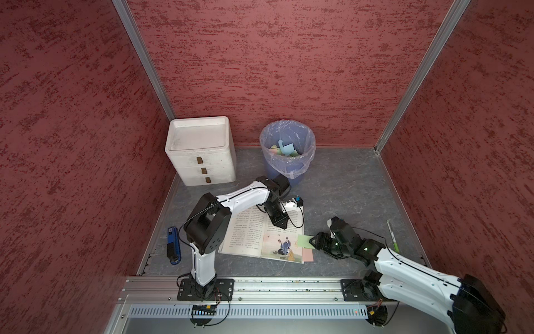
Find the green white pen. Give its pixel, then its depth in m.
(394, 243), 0.864 m
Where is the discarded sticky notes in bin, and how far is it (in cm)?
(287, 149), 103.1 cm
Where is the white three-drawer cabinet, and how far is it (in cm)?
(202, 149), 87.9 cm
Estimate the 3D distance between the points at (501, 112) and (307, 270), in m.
0.813
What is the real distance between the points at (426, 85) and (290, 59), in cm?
61.4
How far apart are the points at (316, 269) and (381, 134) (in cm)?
85.4
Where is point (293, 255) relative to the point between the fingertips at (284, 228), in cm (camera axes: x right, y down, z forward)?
3.2, 10.1, -2.1
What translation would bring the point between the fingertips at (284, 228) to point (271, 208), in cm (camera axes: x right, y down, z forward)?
-5.4, -10.5, -9.5
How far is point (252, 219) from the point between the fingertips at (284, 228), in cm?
15.5
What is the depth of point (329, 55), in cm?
85.1
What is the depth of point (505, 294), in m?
0.587
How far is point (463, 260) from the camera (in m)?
0.711
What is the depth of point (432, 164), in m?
0.853
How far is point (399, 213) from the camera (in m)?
0.969
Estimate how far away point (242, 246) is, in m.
0.838
